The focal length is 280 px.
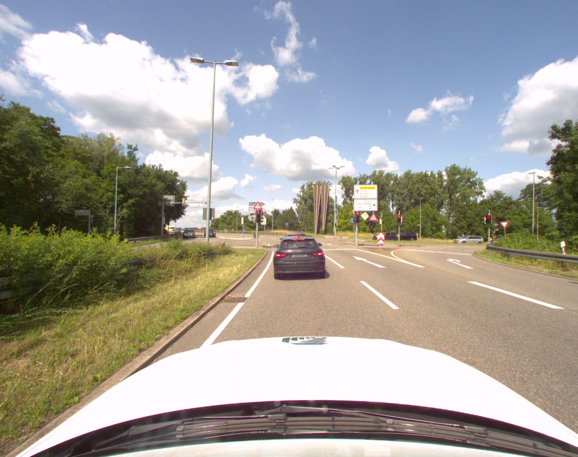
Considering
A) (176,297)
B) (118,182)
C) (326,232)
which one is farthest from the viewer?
(326,232)

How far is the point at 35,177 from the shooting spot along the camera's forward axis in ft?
60.7

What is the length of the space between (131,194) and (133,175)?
2.33m

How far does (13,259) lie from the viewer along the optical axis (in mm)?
4175

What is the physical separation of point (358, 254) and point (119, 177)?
33093 mm

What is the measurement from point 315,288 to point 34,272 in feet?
18.5

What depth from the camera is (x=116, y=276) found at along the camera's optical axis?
231 inches

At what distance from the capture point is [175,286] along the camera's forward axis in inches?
275

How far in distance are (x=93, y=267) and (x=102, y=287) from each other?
43cm

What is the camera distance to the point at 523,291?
22.3 feet

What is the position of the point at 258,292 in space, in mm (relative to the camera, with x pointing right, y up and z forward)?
(-778, -1626, 7162)

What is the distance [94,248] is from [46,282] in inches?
38.4

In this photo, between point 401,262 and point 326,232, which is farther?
point 326,232

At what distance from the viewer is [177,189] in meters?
49.8

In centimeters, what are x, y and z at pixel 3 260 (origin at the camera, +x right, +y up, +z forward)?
(-395, -45, 400)

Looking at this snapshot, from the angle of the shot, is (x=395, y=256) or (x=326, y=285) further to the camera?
(x=395, y=256)

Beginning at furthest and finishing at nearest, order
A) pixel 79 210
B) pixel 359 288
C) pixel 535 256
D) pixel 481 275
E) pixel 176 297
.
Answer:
1. pixel 79 210
2. pixel 535 256
3. pixel 481 275
4. pixel 359 288
5. pixel 176 297

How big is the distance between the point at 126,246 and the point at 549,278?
12897 millimetres

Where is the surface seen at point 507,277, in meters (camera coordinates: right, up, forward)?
(7.39, -1.65, 9.00)

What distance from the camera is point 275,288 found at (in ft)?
25.0

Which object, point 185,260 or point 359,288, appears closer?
point 359,288

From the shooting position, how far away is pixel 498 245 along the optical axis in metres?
18.3

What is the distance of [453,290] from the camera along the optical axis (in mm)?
6876
